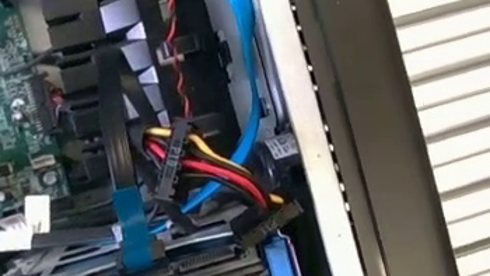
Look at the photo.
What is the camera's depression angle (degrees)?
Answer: Around 80 deg
